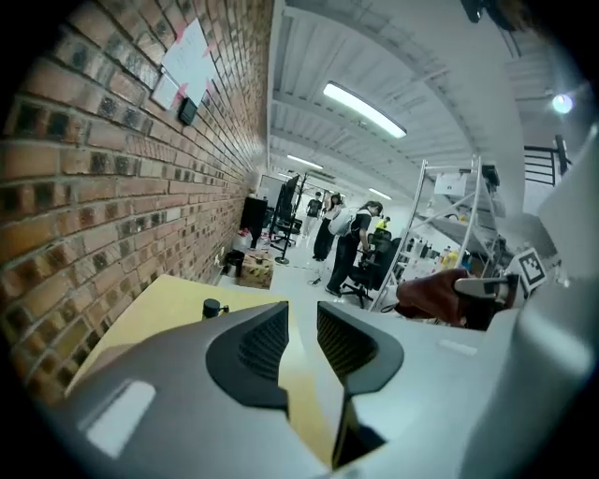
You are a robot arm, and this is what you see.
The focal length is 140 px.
camera range gap point (256, 166) over point (249, 238) = 0.4 m
which farther point (321, 157) or point (303, 128) = Point (321, 157)
depth reading for point (266, 107) = 1.6 m
